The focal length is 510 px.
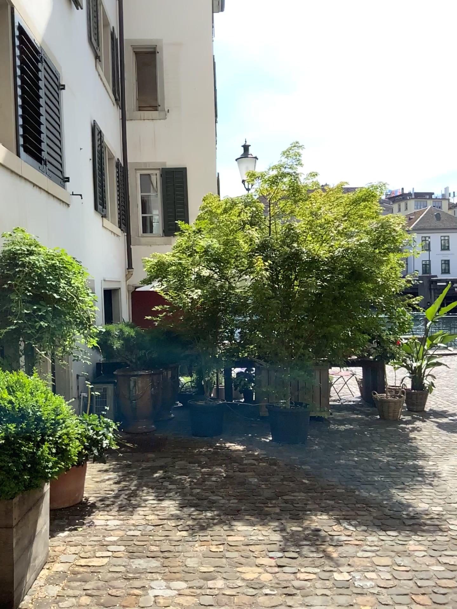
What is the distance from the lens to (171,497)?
3984mm

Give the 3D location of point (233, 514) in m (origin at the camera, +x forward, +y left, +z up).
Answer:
(3.65, -0.03, -1.52)

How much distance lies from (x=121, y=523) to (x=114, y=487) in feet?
2.55

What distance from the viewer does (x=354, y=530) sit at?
338 cm

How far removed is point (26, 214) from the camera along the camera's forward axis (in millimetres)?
4750

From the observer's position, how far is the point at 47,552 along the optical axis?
9.82 ft

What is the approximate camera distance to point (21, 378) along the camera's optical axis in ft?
8.85

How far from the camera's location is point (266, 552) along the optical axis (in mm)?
3070

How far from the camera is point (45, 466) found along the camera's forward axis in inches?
101

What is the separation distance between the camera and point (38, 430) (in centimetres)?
255

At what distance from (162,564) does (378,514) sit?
164 centimetres

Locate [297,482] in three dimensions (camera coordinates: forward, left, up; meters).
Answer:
(4.34, -0.58, -1.54)

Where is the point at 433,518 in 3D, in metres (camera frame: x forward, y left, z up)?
(3.62, -1.45, -1.54)

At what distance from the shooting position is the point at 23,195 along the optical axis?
473cm
